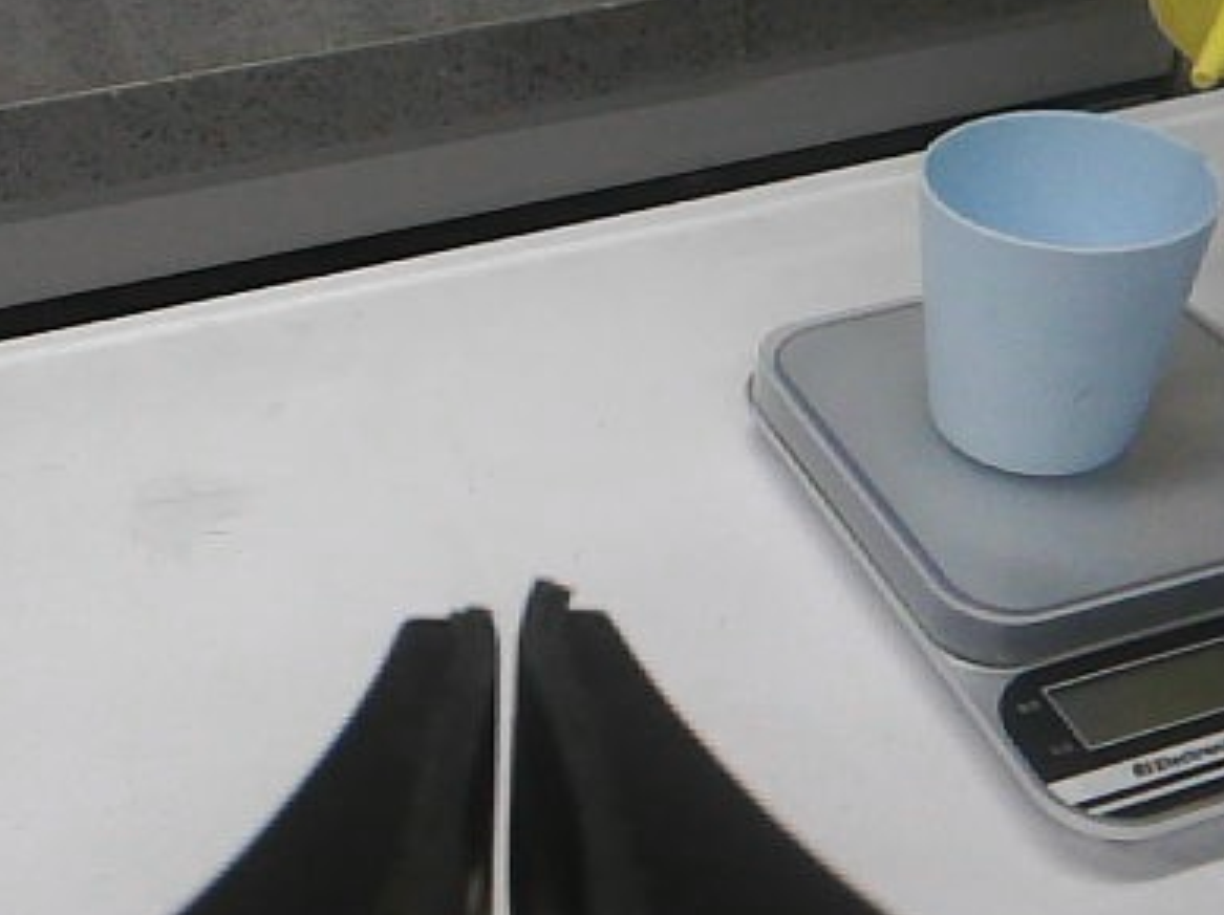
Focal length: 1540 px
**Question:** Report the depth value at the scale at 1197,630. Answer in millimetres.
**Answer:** 407 millimetres

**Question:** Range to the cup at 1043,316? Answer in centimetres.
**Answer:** 39.6 centimetres

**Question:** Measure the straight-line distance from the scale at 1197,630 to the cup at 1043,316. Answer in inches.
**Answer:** 3.7 inches

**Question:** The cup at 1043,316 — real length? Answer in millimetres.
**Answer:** 100 millimetres

